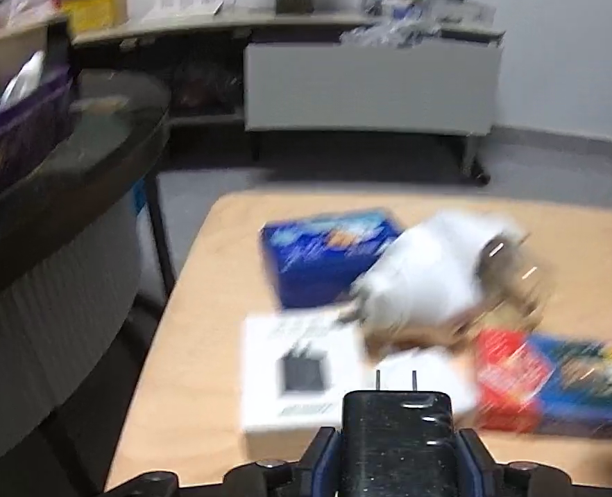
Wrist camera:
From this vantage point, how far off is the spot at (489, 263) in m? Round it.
Approximately 0.28 m.
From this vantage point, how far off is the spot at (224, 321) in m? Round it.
Approximately 0.31 m.
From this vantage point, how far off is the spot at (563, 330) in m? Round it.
Approximately 0.29 m.
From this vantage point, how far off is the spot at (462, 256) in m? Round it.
Approximately 0.28 m.
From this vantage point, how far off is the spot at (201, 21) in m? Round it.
Approximately 1.28 m.
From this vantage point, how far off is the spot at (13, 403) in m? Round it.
Approximately 0.38 m.
